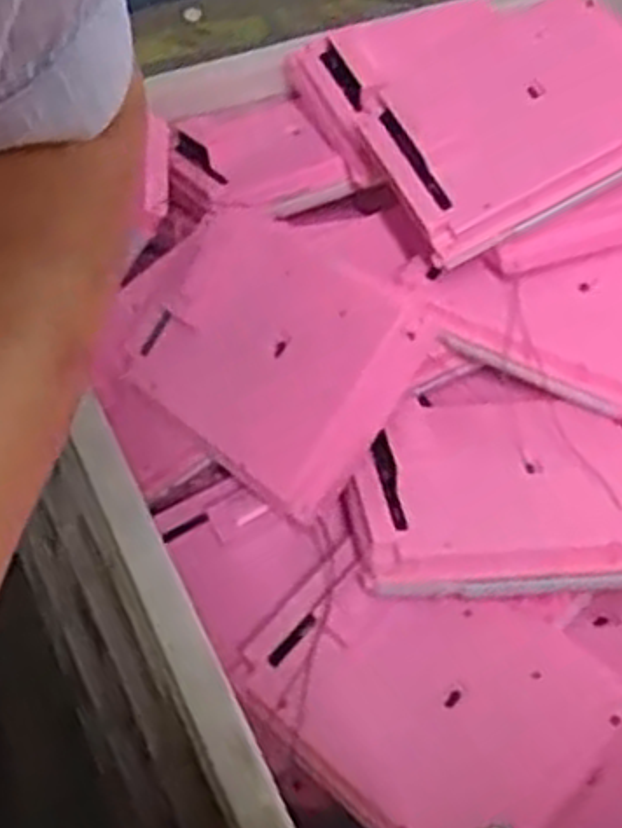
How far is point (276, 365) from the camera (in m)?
0.679
